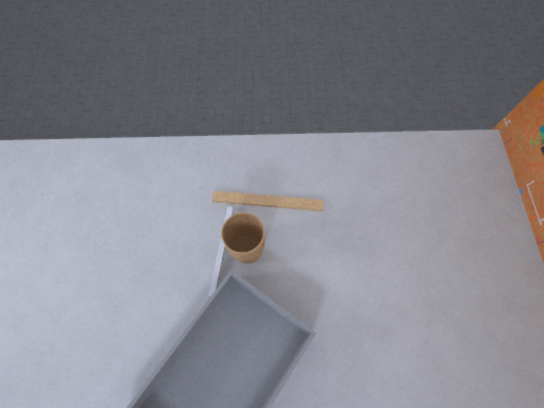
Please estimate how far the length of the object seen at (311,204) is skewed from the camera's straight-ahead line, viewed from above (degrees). 83 degrees
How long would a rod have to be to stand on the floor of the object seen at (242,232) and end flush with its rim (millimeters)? 89 millimeters
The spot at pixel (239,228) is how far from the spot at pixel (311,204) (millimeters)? 141 millimeters
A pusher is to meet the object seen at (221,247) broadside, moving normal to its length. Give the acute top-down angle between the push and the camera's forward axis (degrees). 81 degrees
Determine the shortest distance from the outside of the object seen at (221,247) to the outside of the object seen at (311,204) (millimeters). 10 millimeters
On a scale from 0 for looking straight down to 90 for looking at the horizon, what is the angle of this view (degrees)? 23 degrees
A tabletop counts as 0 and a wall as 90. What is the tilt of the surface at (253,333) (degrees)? 0 degrees
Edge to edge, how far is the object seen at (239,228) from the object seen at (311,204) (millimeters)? 55 millimeters
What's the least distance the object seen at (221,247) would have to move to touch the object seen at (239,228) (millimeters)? 11 millimeters
